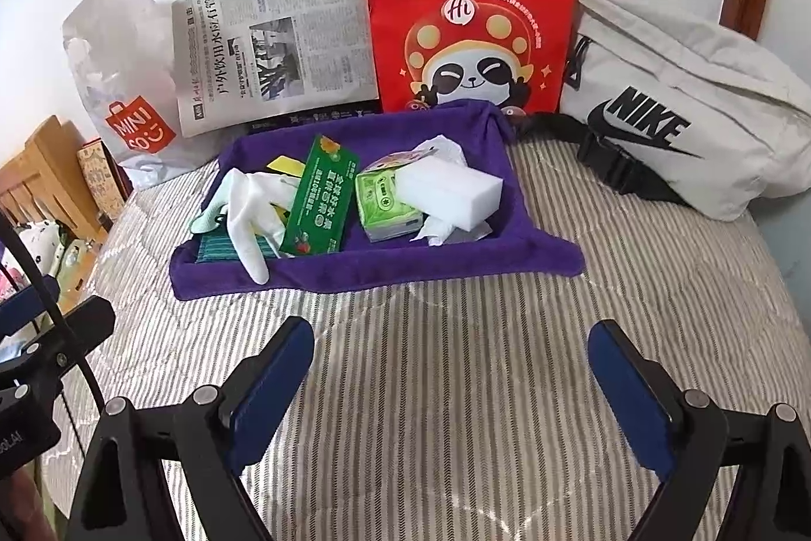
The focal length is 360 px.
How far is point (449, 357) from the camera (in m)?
0.26
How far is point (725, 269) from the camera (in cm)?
29.6
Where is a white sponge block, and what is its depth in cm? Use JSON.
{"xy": [451, 192], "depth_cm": 28.0}
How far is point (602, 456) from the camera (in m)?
0.20
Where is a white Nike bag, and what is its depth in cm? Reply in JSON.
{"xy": [669, 87], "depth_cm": 31.5}
